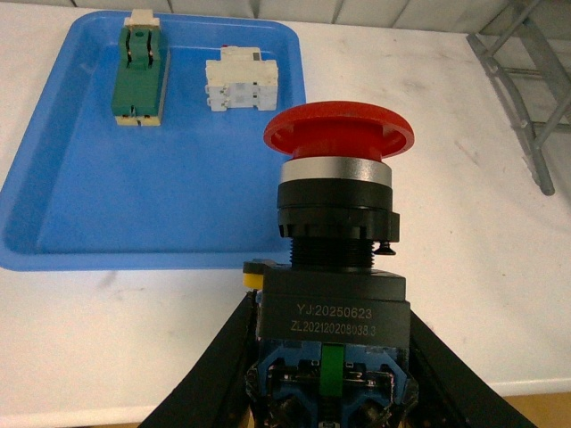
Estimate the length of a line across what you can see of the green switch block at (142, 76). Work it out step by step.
Actual span ~ 5.0 cm
Endpoints: (117, 73), (166, 79)
Span in the image = sqrt((166 - 117)**2 + (79 - 73)**2) = 49 px
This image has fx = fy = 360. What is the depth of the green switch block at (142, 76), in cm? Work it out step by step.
Depth = focal length * actual span / span in the image = 360 * 5.0 / 49 = 36.7 cm
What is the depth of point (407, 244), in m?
0.344
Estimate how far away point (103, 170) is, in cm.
34.2
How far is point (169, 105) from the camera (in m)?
0.392
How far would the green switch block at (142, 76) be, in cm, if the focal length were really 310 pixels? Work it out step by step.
Depth = focal length * actual span / span in the image = 310 * 5.0 / 49 = 31.6 cm
